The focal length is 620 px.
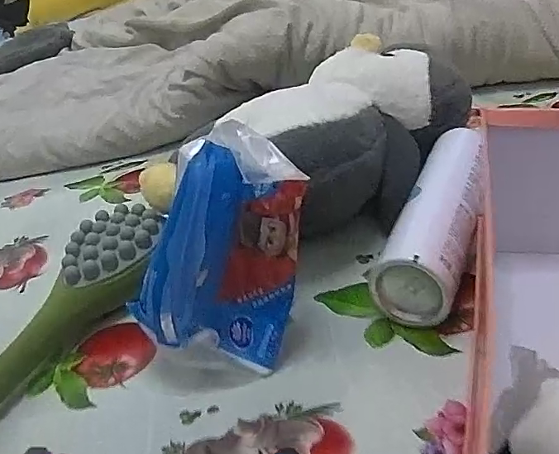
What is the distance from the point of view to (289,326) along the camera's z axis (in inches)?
17.18

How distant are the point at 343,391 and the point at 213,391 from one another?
3.37 inches

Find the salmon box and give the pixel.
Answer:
(484,317)

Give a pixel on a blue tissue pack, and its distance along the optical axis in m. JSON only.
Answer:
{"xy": [227, 250], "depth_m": 0.389}

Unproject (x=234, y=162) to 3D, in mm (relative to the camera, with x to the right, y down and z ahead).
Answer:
(-26, -38, 364)

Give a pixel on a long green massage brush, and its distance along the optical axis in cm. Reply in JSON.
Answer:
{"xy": [37, 341], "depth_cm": 43.1}

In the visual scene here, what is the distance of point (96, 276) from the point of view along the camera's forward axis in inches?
18.19

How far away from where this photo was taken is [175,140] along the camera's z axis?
0.714m

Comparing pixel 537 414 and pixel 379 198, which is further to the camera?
pixel 379 198

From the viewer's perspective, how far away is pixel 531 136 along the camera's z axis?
15.64 inches

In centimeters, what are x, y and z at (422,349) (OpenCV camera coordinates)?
(9.7, 7.8, 39.8)

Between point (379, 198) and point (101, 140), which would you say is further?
point (101, 140)

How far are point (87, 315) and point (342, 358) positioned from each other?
19.9cm

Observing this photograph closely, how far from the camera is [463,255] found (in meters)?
0.413

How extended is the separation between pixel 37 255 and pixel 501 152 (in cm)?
42.9

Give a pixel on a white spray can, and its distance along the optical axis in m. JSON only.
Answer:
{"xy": [434, 226], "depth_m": 0.417}

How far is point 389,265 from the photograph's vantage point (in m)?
0.398

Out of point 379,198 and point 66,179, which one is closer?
point 379,198

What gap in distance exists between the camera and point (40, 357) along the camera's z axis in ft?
1.406

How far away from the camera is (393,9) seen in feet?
2.384

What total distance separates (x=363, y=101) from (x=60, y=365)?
1.070 feet
